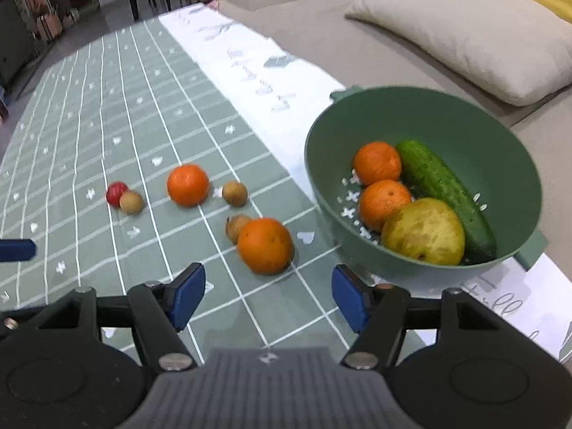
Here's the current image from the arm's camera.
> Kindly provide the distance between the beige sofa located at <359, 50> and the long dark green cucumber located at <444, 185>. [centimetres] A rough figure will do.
About 36 cm
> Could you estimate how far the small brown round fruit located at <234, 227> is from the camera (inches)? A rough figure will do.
About 10 in
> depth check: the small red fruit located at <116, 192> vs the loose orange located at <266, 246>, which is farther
The small red fruit
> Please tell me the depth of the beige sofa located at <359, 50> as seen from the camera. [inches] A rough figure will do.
About 20 in
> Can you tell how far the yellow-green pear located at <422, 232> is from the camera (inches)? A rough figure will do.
About 7 in
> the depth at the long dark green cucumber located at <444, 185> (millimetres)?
About 234 mm
